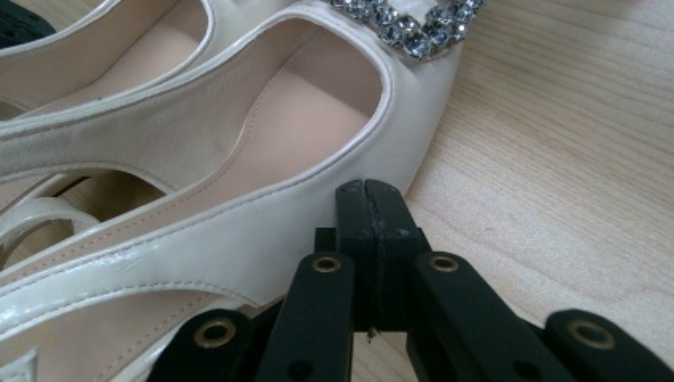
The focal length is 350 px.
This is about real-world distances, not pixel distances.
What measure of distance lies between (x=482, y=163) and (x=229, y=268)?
0.09 metres

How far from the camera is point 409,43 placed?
0.364 ft

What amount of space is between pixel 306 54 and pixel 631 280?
0.14 metres

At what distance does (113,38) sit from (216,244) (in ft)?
0.41

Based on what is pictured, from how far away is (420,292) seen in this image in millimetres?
68

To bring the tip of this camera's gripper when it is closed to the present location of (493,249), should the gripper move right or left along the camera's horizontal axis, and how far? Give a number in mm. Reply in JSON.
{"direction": "right", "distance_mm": 45}

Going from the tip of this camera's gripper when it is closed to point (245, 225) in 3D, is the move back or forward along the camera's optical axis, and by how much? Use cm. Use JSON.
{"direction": "back", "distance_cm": 2.0}

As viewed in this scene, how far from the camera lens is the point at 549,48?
13.1 cm

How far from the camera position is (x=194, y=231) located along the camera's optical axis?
88 mm

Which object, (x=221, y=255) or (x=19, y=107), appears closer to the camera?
(x=221, y=255)

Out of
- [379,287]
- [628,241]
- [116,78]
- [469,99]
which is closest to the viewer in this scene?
[379,287]

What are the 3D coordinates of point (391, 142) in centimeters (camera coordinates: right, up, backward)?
(1.8, 1.5, -11.0)

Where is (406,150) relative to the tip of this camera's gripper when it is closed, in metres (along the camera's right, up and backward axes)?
(0.014, 0.020, -0.002)

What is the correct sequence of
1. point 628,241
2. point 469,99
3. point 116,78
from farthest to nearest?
1. point 116,78
2. point 469,99
3. point 628,241

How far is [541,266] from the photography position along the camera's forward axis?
113mm

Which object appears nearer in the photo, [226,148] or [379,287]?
[379,287]

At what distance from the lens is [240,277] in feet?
0.31

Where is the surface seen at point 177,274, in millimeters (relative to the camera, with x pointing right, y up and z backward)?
(-40, -21, -86)

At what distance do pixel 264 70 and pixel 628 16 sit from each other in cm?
14.0

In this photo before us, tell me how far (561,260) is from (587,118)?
51 millimetres

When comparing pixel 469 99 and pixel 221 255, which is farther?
pixel 469 99

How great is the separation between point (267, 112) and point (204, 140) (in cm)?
3.0

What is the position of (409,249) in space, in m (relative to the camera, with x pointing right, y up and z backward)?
(0.016, -0.013, -0.076)

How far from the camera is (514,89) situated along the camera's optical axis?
13.0cm

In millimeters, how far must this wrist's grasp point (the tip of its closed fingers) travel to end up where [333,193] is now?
15

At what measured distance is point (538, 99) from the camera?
0.417 feet

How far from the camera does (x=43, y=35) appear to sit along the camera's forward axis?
13.7 centimetres
